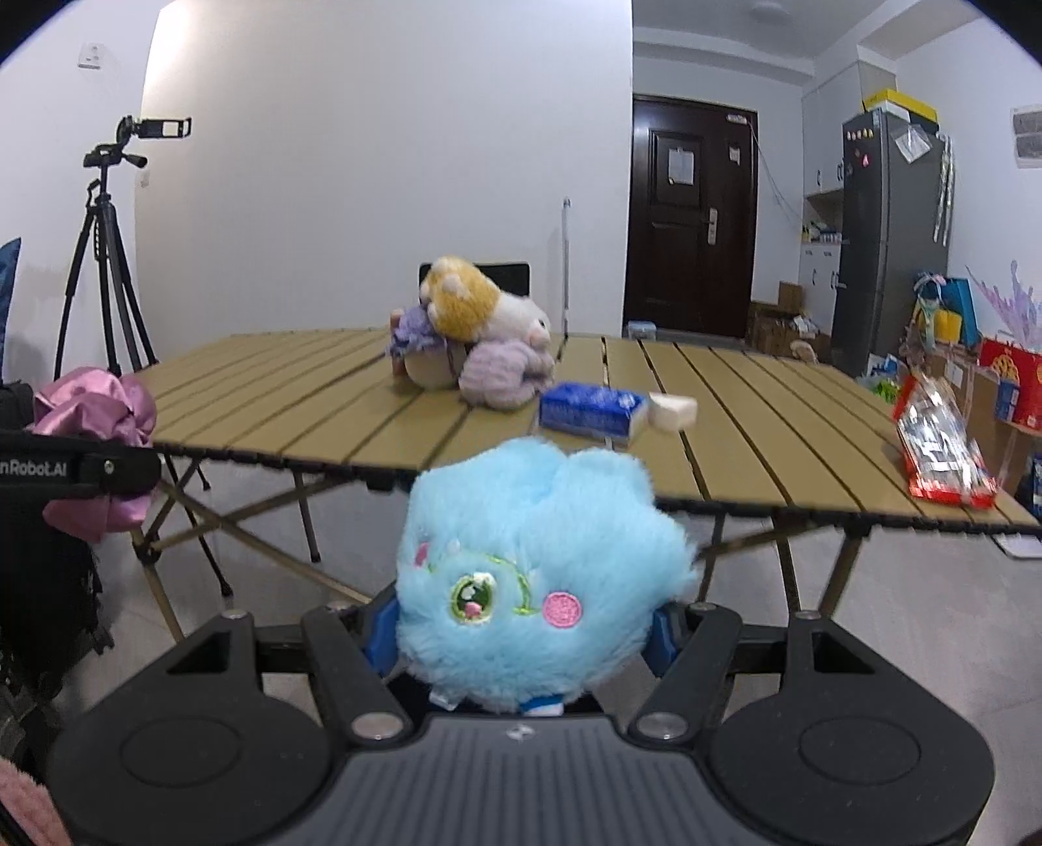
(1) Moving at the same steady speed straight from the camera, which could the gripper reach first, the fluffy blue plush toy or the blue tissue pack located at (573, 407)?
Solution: the fluffy blue plush toy
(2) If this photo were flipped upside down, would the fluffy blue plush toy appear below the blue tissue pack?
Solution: no
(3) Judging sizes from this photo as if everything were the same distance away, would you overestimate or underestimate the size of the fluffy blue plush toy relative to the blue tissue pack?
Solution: overestimate
